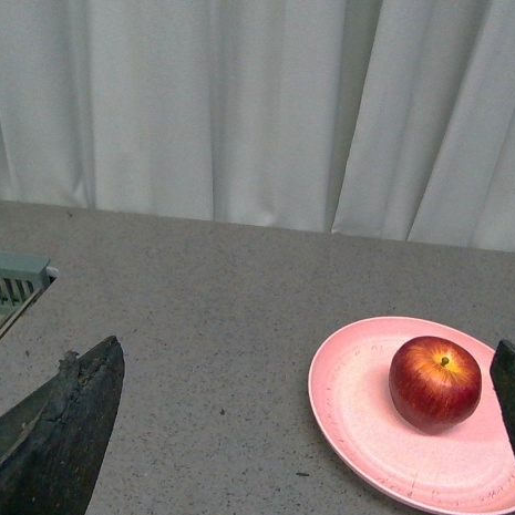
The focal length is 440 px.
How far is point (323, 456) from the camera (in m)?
0.391
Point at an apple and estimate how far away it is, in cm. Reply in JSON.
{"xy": [434, 376], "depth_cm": 38.0}
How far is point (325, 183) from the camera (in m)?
0.701
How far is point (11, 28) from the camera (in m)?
0.616
